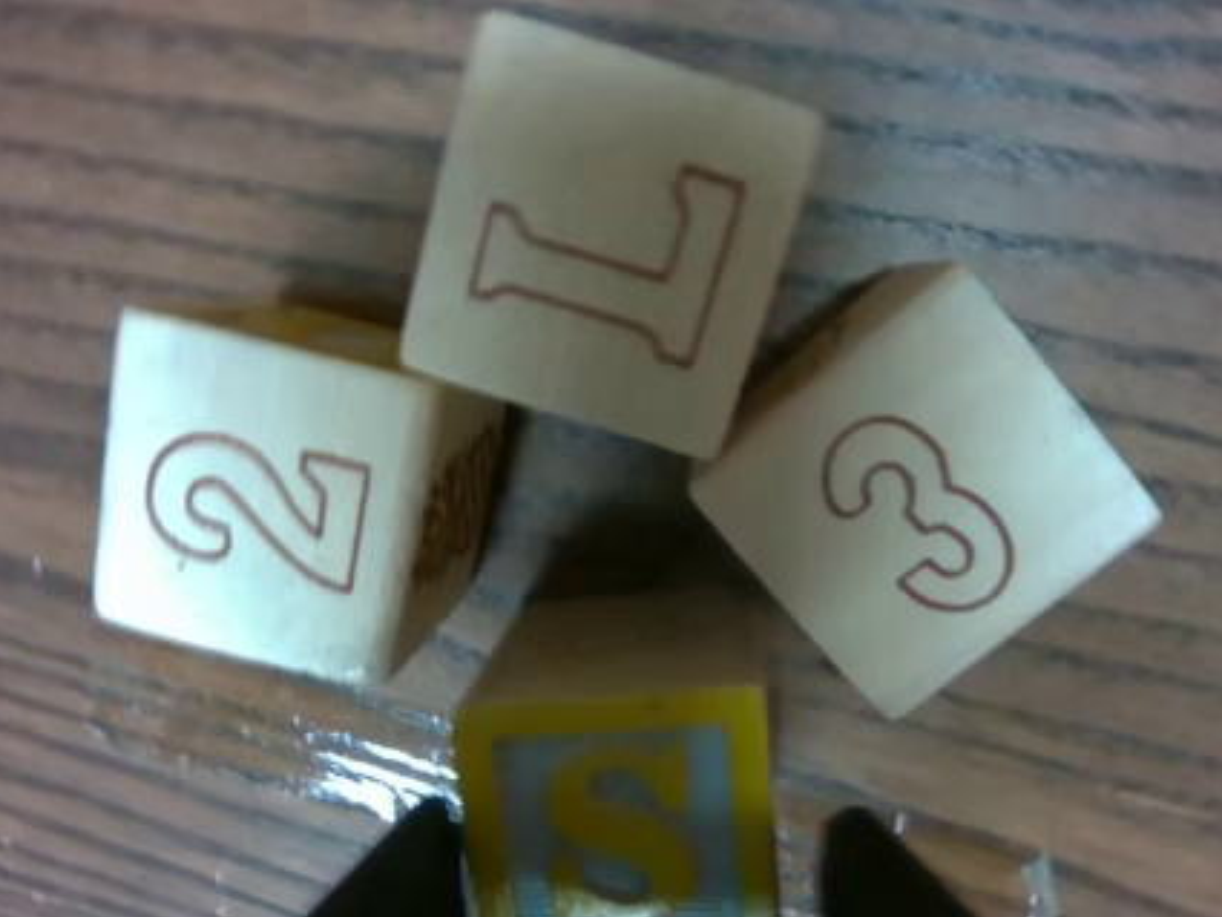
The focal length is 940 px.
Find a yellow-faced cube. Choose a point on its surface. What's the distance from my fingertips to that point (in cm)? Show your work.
Where the fingertips would meet: at (665, 853), depth ≈ 9.5 cm
Yellow-faced cube: at (608, 740), depth ≈ 8.6 cm
Forward = object depth - fingertip depth = 8.6 - 9.5 = -0.9 cm
Right of the fingertips ≈ -0.5 cm
Down from the fingertips ≈ -1.4 cm
Distance = √(forward² + right² + down²) = √((-0.9)² + (-0.5)² + (-1.4)²) = 1.7 cm
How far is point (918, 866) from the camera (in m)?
0.077
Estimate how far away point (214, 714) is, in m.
0.123
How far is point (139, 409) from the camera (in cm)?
8.3
